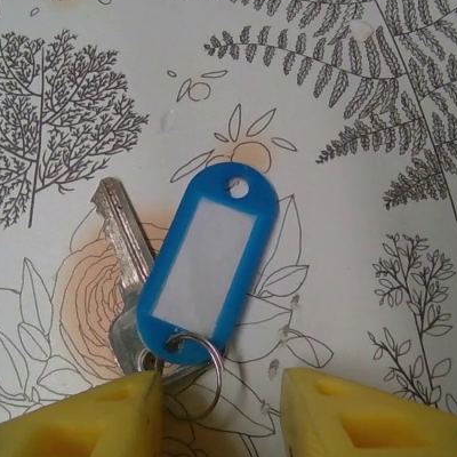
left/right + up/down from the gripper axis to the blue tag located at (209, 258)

0.003 m to the left and 0.020 m up

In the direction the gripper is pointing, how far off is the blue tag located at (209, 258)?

0.020 m

